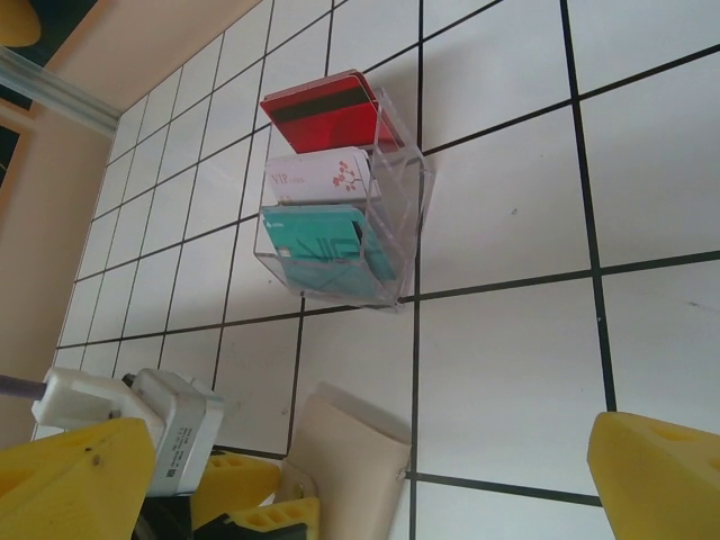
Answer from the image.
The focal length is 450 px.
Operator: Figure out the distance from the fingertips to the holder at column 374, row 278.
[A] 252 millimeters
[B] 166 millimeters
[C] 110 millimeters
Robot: B
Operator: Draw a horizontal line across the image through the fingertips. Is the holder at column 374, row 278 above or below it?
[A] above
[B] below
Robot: A
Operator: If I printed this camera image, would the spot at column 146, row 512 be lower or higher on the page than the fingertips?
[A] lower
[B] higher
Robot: A
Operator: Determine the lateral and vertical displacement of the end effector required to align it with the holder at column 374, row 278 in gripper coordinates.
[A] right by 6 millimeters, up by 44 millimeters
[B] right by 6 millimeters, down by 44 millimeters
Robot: B
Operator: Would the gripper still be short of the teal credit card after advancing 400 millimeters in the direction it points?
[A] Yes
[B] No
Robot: B
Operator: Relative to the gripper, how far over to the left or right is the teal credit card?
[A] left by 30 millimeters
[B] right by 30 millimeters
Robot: A
